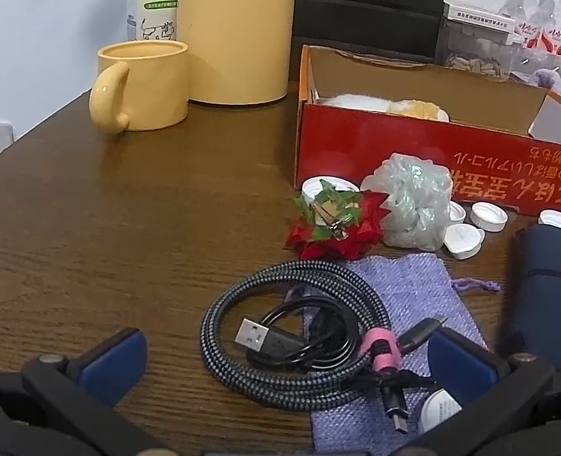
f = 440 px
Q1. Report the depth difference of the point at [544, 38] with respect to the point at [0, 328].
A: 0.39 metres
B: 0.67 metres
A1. A

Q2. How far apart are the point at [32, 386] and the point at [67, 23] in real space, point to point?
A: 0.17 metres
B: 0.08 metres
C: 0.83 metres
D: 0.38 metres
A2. C

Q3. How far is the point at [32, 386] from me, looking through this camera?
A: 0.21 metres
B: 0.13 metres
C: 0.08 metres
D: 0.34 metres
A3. C

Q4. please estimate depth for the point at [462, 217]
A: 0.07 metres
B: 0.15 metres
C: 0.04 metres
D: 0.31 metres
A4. D

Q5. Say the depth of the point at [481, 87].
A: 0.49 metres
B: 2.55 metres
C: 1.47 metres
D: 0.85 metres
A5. A

